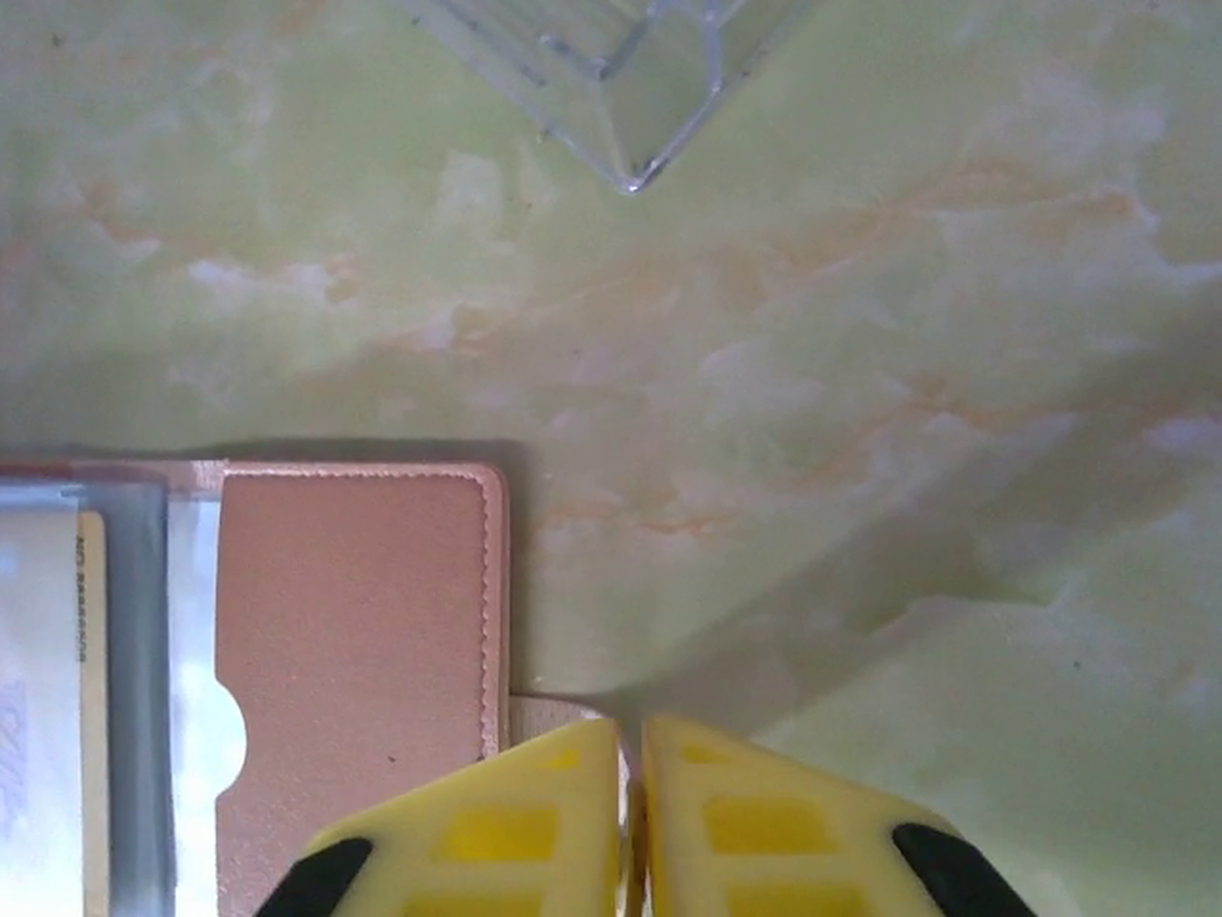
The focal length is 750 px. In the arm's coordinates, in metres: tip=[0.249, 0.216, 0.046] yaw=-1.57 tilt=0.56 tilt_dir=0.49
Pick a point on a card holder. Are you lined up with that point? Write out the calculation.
Card holder: pixel (308, 616)
Spot straight below the gripper: (686, 686)
Gap right in the image ≈ -0.074 m
Gap up in the image ≈ 0.011 m
Image right, in the arm's axes = (cos(yaw), sin(yaw)) = (cos(-1.57), sin(-1.57)) = (0.001, -1.000)
Image up, in the arm's axes = (-sin(yaw), cos(yaw)) = (1.000, 0.001)
Move = gap right · image right + gap up · image up = -0.074 · (0.001, -1.000) + 0.011 · (1.000, 0.001) = (0.011, 0.074) m
New position = tip + move = (0.249, 0.216) + (0.011, 0.074) = (0.260, 0.290) m
Length of the move = √(0.011² + 0.074²) = 0.075 m
Lined up (within 0.02 m)? 0.075 ≥ 0.02, so no
